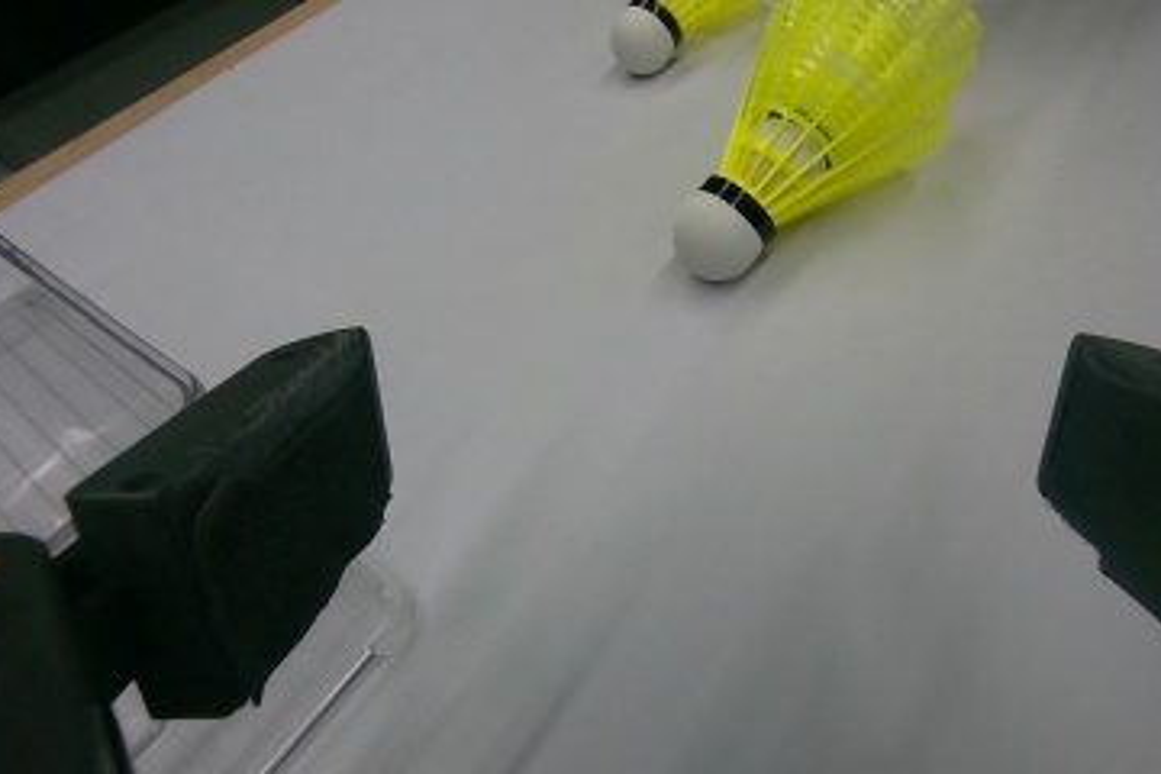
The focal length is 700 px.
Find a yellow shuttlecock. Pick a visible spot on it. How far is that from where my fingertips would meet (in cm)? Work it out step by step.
Where the fingertips would meet: at (727, 399), depth ≈ 11.2 cm
Yellow shuttlecock: at (865, 62), depth ≈ 20.4 cm
Ahead = object depth - fingertip depth = 20.4 - 11.2 = 9.2 cm
Right of the fingertips ≈ 4.9 cm
Down from the fingertips ≈ -9.7 cm
Distance = √(ahead² + right² + down²) = √(9.2² + 4.9² + (-9.7)²) = 14.2 cm
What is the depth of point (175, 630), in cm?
6.0
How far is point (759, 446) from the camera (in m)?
0.175
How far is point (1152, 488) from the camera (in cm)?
7.1
